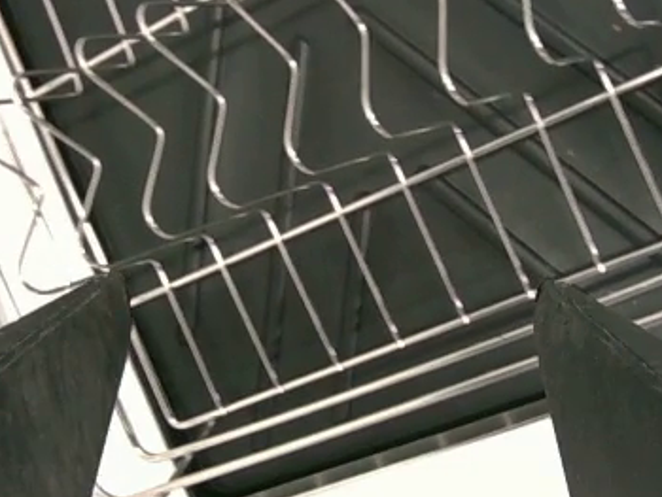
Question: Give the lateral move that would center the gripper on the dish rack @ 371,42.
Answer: Close to 1.2 centimetres right.

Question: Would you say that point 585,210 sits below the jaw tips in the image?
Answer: No.

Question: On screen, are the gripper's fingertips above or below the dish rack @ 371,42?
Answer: The gripper's fingertips appear below the dish rack @ 371,42 in the shot.

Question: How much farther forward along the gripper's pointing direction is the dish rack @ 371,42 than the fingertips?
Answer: 20.0 centimetres ahead.

